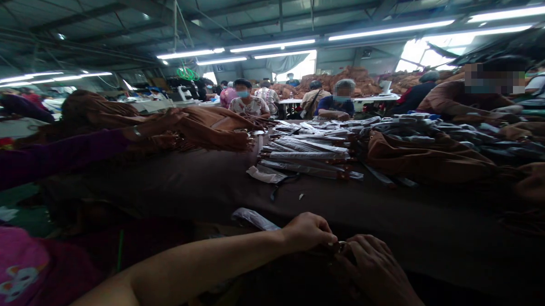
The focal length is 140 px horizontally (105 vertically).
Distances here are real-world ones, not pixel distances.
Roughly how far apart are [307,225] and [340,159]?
363 millimetres

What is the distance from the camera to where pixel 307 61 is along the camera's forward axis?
7.45 meters

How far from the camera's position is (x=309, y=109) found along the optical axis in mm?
2237

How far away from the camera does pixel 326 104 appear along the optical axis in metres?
1.46

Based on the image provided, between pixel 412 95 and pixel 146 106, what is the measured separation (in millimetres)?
7691

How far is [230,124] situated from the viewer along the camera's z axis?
64.8cm

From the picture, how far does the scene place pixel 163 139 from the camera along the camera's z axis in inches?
31.03

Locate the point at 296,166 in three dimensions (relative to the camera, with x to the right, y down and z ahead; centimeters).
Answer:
(9.2, 6.5, 55.0)

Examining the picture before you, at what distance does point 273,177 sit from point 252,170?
0.10 m

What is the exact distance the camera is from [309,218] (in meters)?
0.29

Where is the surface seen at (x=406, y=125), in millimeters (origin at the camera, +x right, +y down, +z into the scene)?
(646, -178, 659)

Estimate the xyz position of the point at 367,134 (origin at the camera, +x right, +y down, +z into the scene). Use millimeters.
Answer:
(449, -115, 656)

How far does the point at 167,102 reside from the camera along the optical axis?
5971 millimetres

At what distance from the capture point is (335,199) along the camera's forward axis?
0.41 meters

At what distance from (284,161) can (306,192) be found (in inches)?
7.52

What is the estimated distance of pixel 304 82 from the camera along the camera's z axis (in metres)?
3.13

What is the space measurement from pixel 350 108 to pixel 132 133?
1.74m
